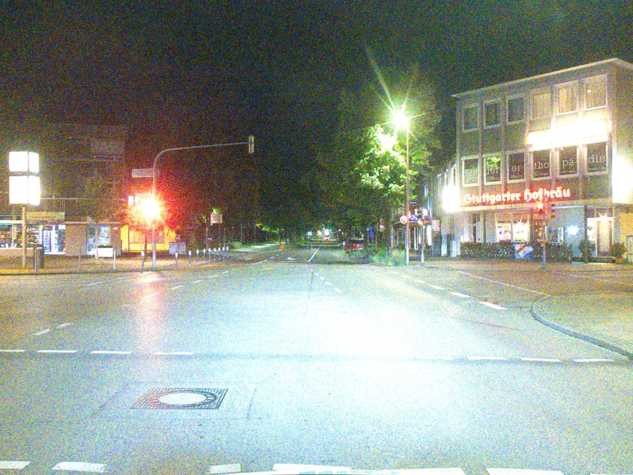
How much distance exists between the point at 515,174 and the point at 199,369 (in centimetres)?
3367

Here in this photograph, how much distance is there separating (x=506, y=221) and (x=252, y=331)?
118 feet

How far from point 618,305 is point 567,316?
243 centimetres

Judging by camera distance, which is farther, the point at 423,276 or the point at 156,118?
the point at 156,118

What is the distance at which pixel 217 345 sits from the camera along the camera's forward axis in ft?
29.5

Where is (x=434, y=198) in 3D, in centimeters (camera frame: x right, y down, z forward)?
(951, -302, 5149)

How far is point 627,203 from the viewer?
34.6 metres

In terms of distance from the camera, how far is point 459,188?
134ft

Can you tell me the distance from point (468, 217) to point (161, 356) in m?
40.6

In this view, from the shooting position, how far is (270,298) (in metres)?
16.3

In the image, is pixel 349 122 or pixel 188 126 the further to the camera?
pixel 188 126

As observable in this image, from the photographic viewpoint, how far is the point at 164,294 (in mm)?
16649

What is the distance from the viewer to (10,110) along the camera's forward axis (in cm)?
4219

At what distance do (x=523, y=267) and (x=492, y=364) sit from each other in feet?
79.4

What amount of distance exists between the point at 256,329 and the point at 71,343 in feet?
9.76

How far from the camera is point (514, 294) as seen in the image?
18020 mm

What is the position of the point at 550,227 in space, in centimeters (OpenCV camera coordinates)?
(1403, -59, 3823)

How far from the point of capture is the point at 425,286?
837 inches

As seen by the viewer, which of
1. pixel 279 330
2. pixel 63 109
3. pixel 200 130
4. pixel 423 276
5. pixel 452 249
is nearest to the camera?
pixel 279 330

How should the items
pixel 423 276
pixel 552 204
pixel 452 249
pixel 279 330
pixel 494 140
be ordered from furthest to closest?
pixel 452 249 > pixel 494 140 > pixel 552 204 > pixel 423 276 > pixel 279 330

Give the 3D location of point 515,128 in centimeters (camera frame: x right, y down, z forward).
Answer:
(1180, -616, 3788)

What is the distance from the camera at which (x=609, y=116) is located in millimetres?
33427

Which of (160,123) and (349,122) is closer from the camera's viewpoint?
(349,122)
